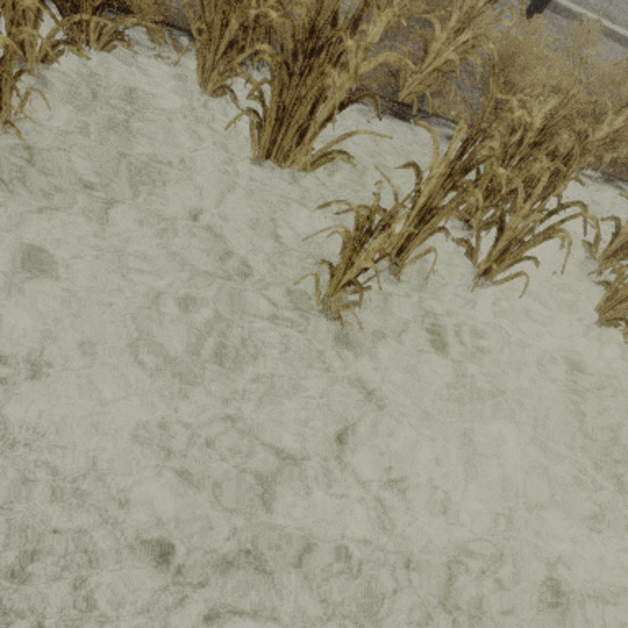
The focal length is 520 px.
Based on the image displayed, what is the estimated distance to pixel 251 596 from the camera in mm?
2706

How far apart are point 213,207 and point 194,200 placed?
0.16 meters

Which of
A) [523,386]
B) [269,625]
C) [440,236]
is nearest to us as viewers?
[269,625]

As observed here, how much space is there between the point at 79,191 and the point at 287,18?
1827mm

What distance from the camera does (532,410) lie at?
14.2 ft

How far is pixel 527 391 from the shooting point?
445cm

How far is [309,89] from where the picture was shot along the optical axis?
3885 mm

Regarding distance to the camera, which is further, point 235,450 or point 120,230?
point 120,230

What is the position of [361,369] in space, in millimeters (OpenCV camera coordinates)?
(366, 441, 3931)

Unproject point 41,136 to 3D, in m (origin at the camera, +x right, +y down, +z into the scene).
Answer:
(-1.98, -1.25, 4.13)

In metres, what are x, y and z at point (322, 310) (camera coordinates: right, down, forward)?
(0.07, 0.00, 3.85)

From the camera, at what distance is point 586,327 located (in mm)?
5023

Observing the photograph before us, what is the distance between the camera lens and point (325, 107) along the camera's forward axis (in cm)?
409

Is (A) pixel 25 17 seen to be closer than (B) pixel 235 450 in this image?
No

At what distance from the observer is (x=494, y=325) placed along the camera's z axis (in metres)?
4.81

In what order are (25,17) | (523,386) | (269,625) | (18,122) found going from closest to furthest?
(269,625) → (25,17) → (18,122) → (523,386)

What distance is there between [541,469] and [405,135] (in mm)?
3605

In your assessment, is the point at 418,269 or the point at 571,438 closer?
the point at 571,438

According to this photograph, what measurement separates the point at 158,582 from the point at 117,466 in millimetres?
677

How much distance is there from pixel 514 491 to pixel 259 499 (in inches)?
78.2

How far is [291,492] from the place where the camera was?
3.14 metres

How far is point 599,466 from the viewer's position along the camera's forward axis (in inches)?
167

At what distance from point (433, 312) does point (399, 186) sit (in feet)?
5.09
